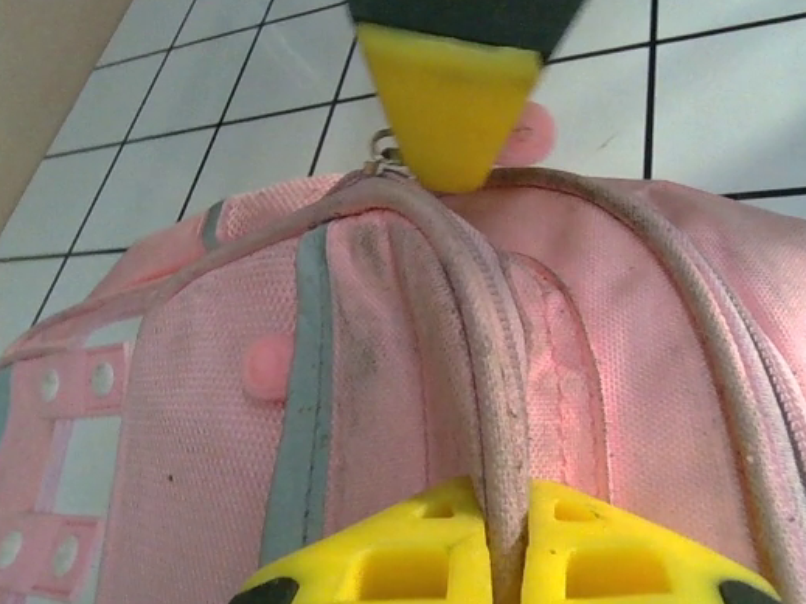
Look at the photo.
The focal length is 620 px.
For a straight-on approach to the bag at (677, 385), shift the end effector 3.1 centimeters to the right and 1.3 centimeters up.
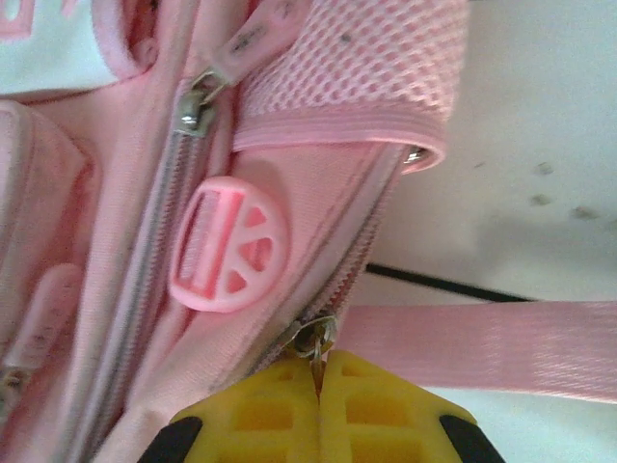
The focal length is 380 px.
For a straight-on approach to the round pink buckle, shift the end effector 2.2 centimeters to the left and 2.9 centimeters up.
